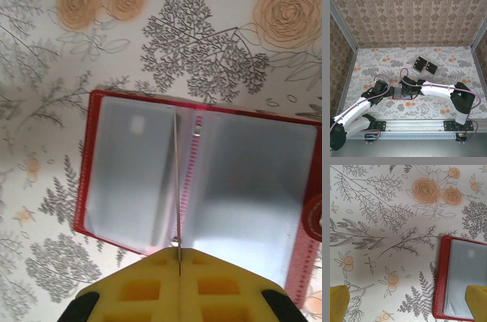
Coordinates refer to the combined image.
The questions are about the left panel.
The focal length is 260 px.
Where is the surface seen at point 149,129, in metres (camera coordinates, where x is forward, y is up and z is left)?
(0.175, 0.021, 0.007)

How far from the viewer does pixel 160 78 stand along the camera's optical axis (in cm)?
17.0

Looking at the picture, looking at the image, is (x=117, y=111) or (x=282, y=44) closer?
(x=282, y=44)

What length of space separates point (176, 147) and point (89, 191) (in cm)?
7.8

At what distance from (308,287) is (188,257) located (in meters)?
0.103

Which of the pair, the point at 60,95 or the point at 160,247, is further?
the point at 60,95

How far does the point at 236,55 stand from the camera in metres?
0.150

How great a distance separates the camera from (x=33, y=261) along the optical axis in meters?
0.226

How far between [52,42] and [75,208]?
129 millimetres

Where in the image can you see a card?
[175, 181]

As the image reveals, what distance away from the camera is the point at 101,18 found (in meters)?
0.186

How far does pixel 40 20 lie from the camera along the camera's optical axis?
0.684 ft

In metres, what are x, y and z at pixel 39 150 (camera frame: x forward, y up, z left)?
(0.216, 0.008, 0.097)

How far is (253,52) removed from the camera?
0.479ft

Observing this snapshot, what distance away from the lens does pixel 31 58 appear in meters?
0.214

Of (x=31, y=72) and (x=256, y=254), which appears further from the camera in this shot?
(x=31, y=72)

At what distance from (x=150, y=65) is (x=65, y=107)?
7.5cm

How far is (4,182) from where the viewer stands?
0.235 meters
